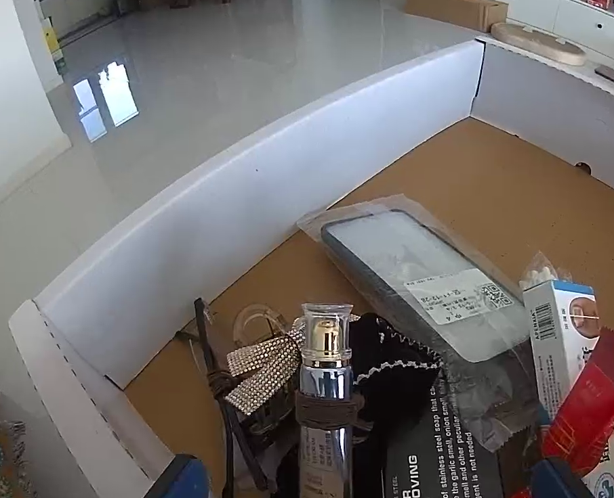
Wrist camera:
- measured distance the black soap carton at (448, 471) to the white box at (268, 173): 20.8 centimetres.
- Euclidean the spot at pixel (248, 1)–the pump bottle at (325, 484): 433.7 centimetres.
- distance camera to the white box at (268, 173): 27.4 centimetres.
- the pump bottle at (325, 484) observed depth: 15.7 centimetres.
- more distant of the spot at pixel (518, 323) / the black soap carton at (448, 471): The spot at pixel (518, 323).
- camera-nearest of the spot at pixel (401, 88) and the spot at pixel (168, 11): The spot at pixel (401, 88).
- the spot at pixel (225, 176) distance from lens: 25.1 centimetres.
